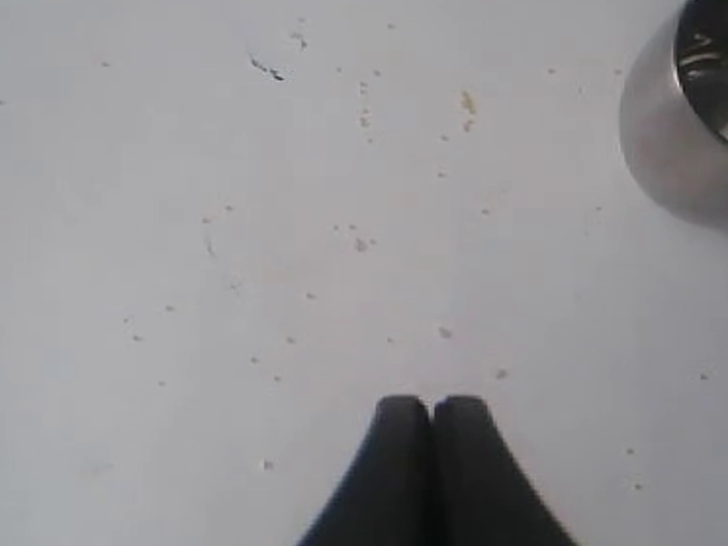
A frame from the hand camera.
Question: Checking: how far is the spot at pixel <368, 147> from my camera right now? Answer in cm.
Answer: 33.8

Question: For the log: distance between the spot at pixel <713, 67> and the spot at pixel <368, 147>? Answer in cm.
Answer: 12.3

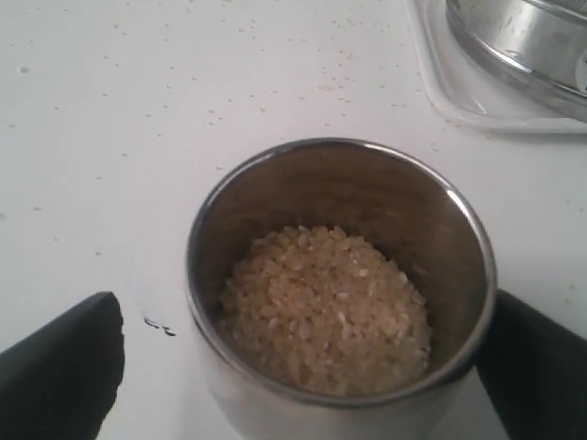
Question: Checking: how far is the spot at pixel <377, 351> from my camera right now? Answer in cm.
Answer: 12.8

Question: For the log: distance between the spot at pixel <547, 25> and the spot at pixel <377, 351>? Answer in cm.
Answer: 15.8

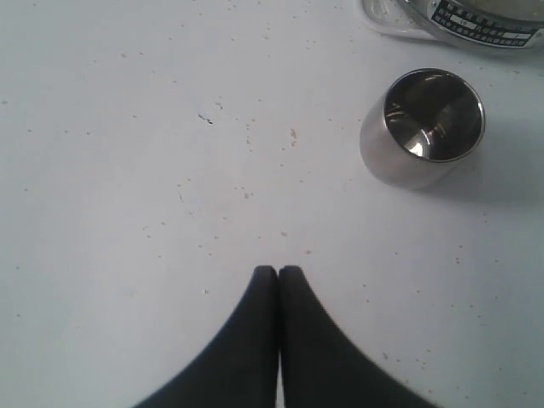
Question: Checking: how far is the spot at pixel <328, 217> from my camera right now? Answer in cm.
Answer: 32.8

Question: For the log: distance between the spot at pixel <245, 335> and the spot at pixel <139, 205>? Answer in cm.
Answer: 26.4

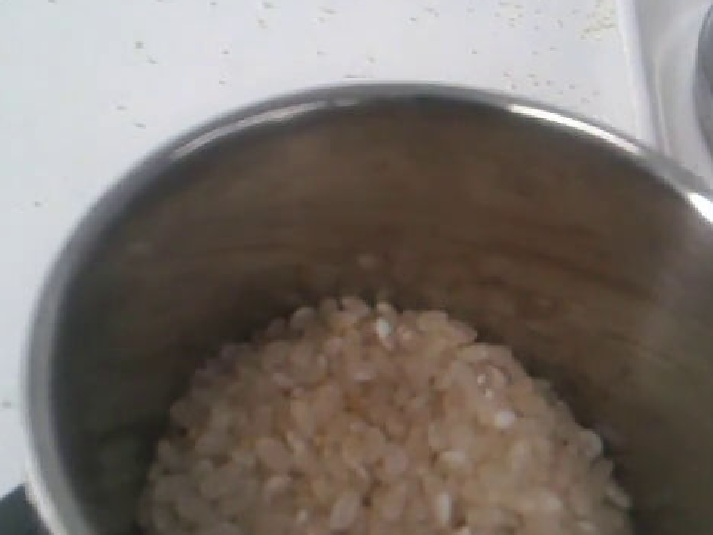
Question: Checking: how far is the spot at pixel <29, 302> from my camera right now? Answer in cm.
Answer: 22.0

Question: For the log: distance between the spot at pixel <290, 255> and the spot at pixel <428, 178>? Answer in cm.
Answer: 2.4

